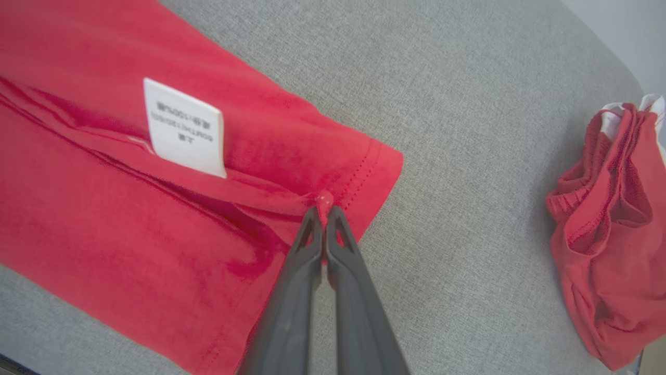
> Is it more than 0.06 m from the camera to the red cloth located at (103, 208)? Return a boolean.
True
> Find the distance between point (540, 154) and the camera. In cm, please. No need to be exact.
~19 cm.
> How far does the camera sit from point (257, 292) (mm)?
~132 mm.
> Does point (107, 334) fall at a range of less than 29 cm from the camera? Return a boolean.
True
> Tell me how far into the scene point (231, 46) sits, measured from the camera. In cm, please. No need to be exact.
~14 cm.
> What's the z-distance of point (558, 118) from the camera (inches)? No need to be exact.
~8 in.
